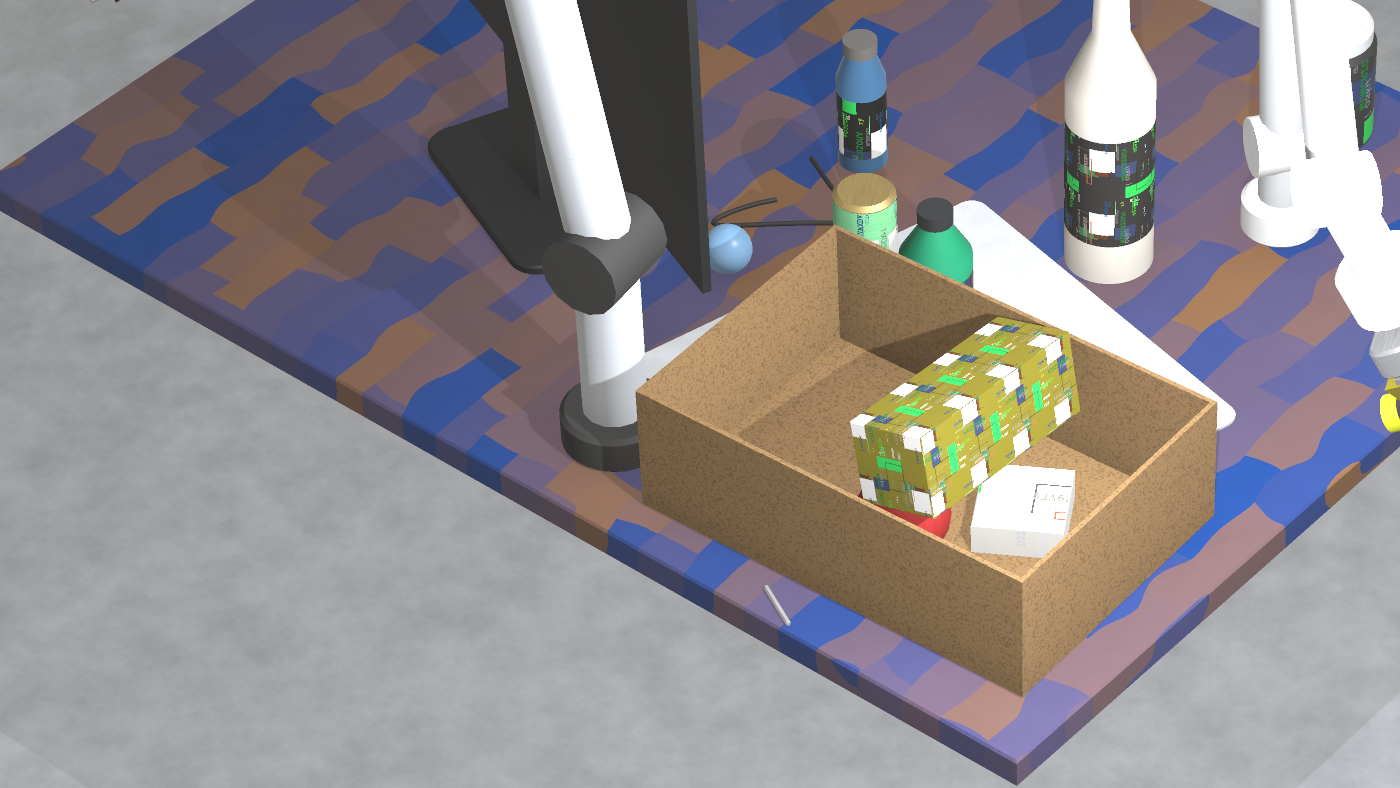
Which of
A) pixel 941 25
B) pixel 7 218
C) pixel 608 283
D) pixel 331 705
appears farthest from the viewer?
pixel 7 218

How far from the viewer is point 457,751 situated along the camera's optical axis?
17.522 feet

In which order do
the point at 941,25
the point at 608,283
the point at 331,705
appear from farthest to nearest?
the point at 331,705
the point at 941,25
the point at 608,283

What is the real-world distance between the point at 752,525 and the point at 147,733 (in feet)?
4.581

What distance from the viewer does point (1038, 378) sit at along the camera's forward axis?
412.1 cm

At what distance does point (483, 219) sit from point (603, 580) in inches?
42.56

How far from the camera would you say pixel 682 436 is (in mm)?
4144

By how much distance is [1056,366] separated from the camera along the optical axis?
4.137m

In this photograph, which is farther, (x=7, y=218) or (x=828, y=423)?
(x=7, y=218)

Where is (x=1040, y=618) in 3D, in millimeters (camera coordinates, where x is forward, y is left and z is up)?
(4012, -261, -172)

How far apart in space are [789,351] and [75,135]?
733mm

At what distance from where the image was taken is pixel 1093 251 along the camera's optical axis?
4.401m

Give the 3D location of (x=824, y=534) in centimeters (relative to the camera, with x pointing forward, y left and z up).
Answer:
(409.3, -9.7, -11.0)

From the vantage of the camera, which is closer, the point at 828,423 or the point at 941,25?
the point at 828,423

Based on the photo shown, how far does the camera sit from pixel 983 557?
4159 millimetres

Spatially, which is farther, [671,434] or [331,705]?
[331,705]

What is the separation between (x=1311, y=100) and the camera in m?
3.923

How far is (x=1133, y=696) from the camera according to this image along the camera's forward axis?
17.585 ft

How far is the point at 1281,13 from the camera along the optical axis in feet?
14.158

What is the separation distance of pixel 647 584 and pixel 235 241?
1.114 metres

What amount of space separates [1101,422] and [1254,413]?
0.495ft

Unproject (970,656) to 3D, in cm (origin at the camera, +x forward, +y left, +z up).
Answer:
(405.6, -21.0, -20.4)

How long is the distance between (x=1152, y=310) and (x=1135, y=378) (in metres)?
0.246
